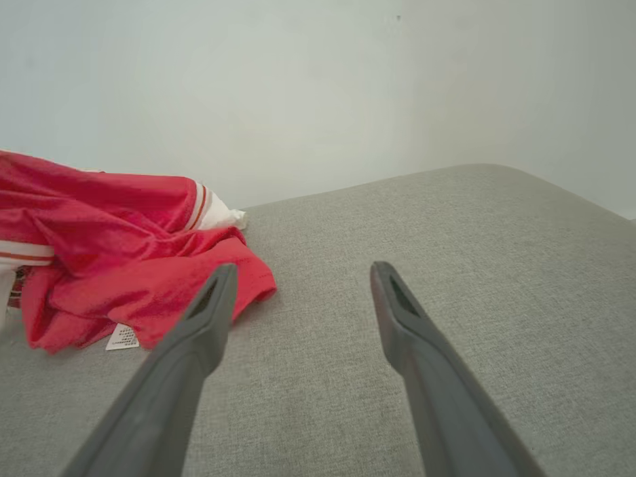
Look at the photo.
Operator: Point (2, 354) is further than point (315, 421) by how much?
Robot: 76 millimetres
Operator: What distance separates point (240, 323) from the camera?
Robot: 251 millimetres
Operator: Give me the depth of point (165, 122).
Robot: 572 millimetres
Operator: Find the depth of point (343, 355).
Robot: 215 millimetres
Operator: distance point (343, 355) and point (315, 421)
Robot: 46 millimetres
